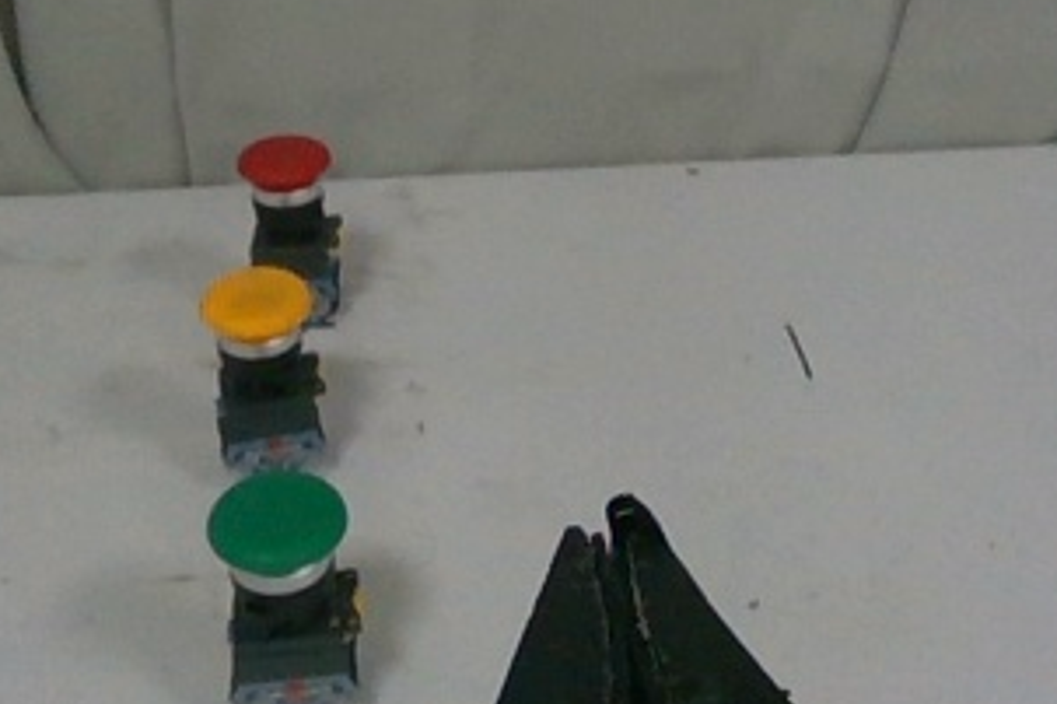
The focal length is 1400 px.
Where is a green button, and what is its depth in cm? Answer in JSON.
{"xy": [278, 520], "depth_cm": 38.1}
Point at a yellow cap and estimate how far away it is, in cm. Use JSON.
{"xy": [264, 302], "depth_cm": 46.8}
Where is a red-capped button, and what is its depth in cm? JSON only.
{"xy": [278, 162], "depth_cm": 55.7}
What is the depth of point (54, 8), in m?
0.624
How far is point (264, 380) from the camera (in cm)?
47.6
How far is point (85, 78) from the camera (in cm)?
64.9
